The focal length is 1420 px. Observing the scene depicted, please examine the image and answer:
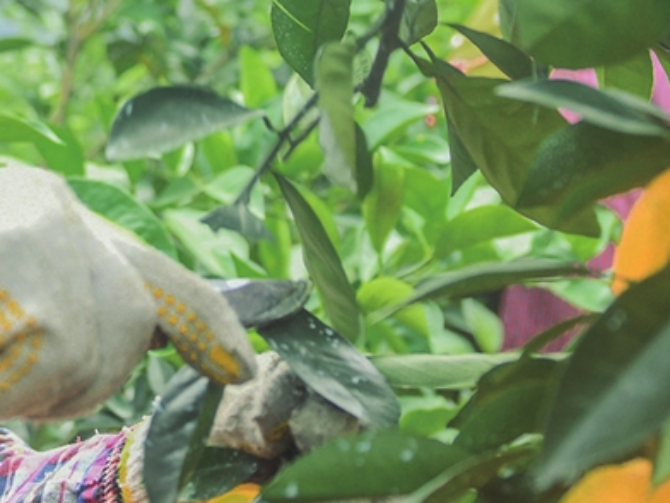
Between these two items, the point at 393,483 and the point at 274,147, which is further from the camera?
the point at 274,147

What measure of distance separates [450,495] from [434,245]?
0.71 metres

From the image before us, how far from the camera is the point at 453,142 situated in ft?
2.41

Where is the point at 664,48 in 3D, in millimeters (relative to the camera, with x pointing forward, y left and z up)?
(617, -135, 85)

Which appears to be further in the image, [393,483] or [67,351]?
[67,351]

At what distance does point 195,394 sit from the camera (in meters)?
0.72

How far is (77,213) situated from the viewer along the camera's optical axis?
0.72 meters

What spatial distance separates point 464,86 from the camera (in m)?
0.67

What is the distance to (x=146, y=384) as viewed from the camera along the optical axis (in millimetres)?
1392

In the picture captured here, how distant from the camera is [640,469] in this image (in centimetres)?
51

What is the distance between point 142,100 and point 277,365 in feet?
0.60

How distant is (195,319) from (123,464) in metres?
0.42

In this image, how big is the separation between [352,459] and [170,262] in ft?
0.80

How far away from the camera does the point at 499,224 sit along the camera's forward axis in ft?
3.94

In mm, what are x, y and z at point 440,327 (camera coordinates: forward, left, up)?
(1650, -115, -85)

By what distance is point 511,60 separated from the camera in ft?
2.30

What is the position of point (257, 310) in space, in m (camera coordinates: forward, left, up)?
(0.74, 0.04, -0.03)

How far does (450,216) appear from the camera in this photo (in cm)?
129

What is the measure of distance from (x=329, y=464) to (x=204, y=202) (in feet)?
3.55
